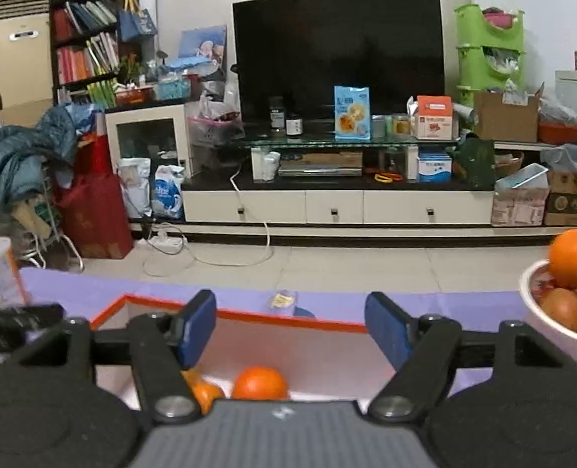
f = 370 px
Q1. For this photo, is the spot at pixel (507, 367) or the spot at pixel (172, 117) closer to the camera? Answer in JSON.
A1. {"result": "spot at pixel (507, 367)"}

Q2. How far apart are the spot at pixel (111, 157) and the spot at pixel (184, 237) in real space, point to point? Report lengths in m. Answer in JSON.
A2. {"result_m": 0.62}

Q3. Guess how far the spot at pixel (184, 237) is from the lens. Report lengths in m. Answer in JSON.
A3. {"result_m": 1.72}

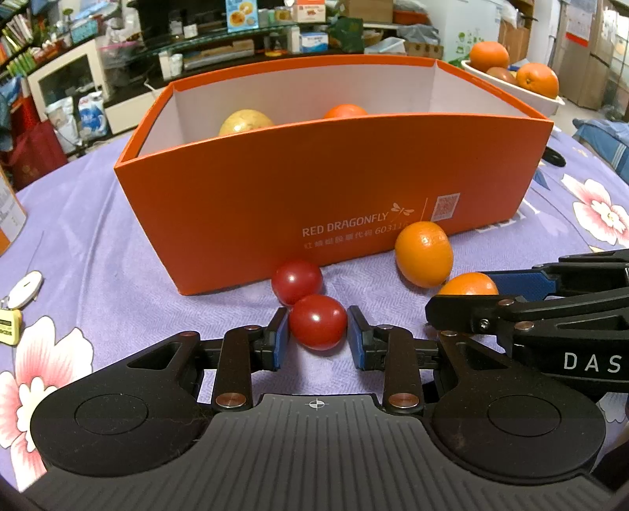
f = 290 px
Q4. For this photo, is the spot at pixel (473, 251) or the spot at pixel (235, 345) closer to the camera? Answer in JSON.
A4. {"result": "spot at pixel (235, 345)"}

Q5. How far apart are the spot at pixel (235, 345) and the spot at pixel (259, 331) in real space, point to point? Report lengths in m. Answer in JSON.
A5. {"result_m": 0.02}

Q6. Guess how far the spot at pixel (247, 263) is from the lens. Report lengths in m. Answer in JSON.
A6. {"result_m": 0.17}

